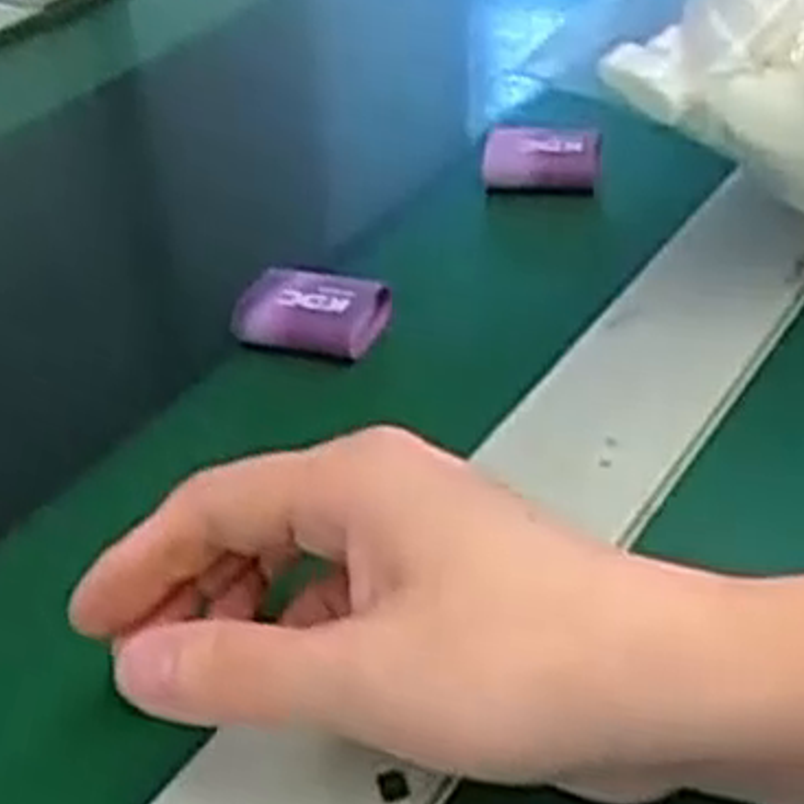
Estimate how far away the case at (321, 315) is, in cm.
49.6
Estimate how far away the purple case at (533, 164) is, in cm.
59.0
